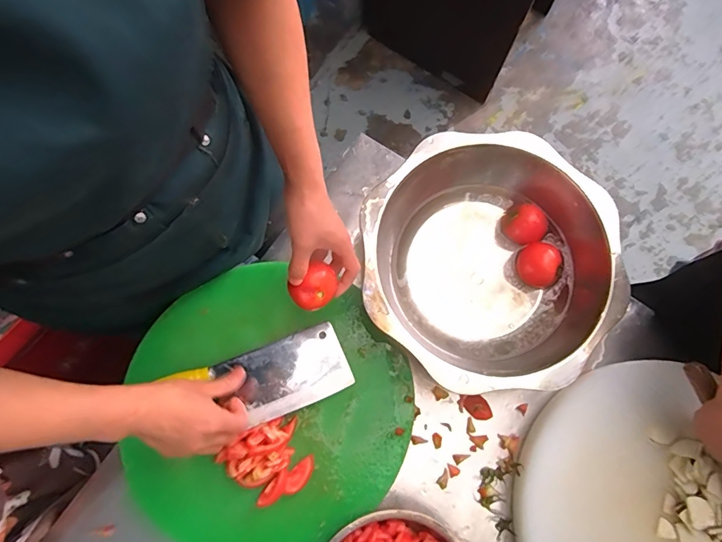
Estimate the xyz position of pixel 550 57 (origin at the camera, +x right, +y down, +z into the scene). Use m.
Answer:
(0.731, -0.821, 1.624)

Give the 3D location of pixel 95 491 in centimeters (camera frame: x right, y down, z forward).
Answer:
(-41.4, 34.5, 72.2)

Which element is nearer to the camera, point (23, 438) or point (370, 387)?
point (23, 438)

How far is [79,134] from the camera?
21.7 cm

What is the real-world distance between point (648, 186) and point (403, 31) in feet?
3.390

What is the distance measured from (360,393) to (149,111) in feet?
1.553

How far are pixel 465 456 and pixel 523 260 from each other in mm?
316

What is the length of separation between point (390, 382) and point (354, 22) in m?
1.381

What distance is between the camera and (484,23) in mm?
1293

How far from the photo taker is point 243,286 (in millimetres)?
652

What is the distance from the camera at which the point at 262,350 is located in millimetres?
629

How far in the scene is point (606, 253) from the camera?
2.183ft

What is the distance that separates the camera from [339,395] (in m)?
0.628

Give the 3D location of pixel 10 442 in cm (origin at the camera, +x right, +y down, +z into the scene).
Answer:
(-29.2, 14.3, 38.8)

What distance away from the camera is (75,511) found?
2.271 feet

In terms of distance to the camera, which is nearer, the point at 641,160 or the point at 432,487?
the point at 432,487

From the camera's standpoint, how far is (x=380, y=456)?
1.962 ft

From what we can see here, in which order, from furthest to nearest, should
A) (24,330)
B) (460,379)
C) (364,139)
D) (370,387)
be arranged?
(24,330)
(364,139)
(370,387)
(460,379)

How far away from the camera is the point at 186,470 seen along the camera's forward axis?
597 millimetres

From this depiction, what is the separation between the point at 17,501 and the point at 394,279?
2.038 feet

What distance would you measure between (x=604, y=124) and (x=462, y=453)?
56.12 inches

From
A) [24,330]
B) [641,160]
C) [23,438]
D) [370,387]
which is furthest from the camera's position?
[641,160]

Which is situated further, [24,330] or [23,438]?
[24,330]
